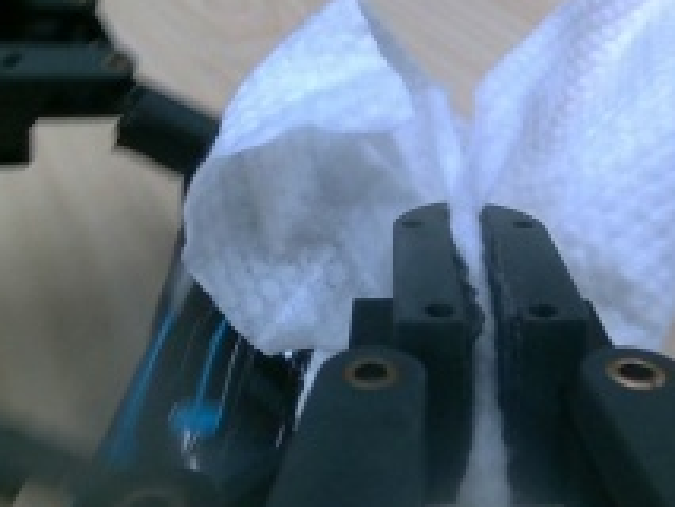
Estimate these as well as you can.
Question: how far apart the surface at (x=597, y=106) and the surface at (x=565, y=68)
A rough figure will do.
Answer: Best guess: 0.01 m.

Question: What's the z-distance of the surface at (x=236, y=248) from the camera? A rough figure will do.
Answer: Roughly 0.11 m from the viewpoint.

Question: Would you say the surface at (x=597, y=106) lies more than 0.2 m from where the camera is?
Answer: No

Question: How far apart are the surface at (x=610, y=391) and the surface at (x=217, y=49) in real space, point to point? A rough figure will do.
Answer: Just about 0.27 m.

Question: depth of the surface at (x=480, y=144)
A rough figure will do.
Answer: That's 0.11 m.

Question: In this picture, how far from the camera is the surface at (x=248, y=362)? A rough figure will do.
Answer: About 0.14 m.

